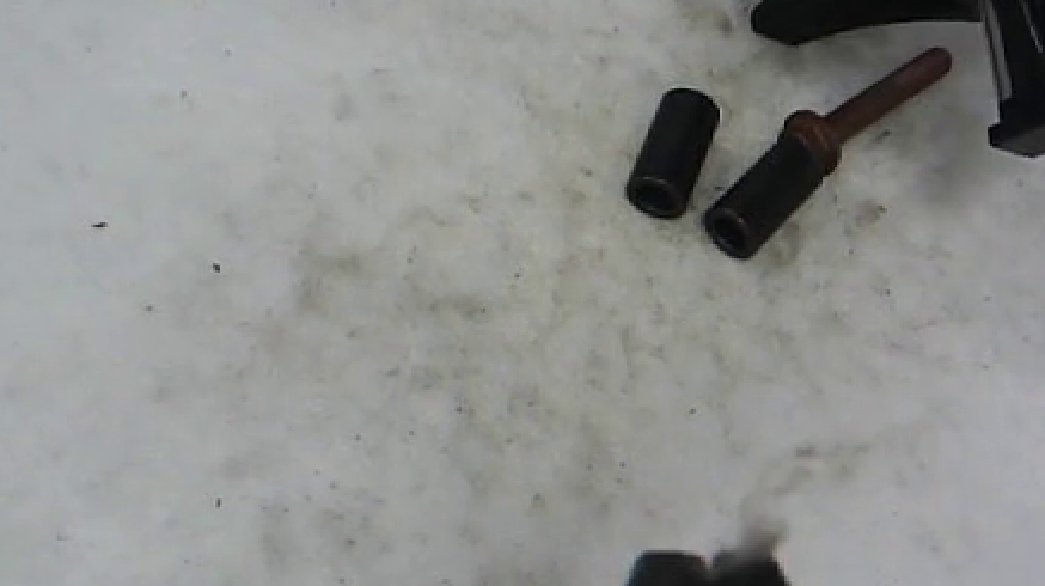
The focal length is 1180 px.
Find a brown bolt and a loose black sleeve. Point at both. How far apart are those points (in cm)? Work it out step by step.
Brown bolt: at (888, 89), depth ≈ 36.1 cm
Loose black sleeve: at (665, 156), depth ≈ 31.9 cm
Offset across the image ≈ 7.2 cm
Depth offset = 36.1 − 31.9 = 4.2 cm
Total distance = √(offset across the image² + depth offset²) = √(7.2² + 4.2²) = 8.3 cm
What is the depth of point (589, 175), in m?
0.327
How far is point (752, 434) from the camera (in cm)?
30.9
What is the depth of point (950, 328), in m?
0.341
